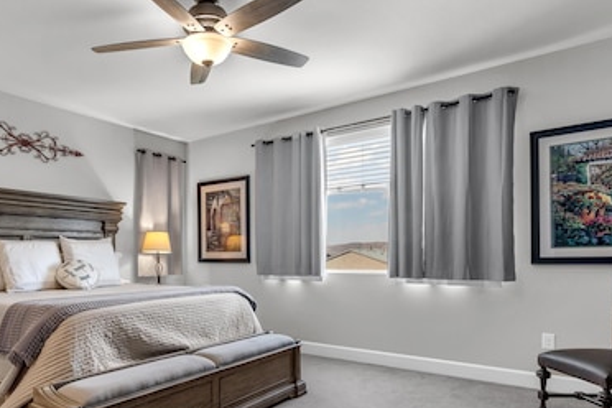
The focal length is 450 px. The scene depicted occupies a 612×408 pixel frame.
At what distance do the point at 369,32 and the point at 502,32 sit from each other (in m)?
0.89

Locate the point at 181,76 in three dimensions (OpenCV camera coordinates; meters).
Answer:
(-1.05, -1.05, 3.78)

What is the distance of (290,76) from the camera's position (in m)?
3.95

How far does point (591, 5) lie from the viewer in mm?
3214

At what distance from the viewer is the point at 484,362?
3853 millimetres

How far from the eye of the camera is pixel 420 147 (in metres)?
4.23

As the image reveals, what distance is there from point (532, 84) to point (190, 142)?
3639 millimetres

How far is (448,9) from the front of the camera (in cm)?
310

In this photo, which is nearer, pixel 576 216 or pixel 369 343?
pixel 576 216

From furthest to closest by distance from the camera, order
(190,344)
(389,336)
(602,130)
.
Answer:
(389,336) → (602,130) → (190,344)

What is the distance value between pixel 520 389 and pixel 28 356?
347cm

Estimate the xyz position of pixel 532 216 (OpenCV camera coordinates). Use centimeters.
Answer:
(165, 12, 378)

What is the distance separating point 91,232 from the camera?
441cm

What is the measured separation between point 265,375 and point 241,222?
2.54 m

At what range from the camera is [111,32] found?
2.98 m

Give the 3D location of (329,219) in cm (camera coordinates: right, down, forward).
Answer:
(21, 18, 477)

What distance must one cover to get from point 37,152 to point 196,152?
2001mm

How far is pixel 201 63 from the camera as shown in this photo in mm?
2705

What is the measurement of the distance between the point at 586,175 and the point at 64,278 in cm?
396

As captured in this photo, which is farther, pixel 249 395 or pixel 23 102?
pixel 23 102

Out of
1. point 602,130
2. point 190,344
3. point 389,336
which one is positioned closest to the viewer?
point 190,344

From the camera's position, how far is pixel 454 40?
3.53 m

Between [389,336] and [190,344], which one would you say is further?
[389,336]
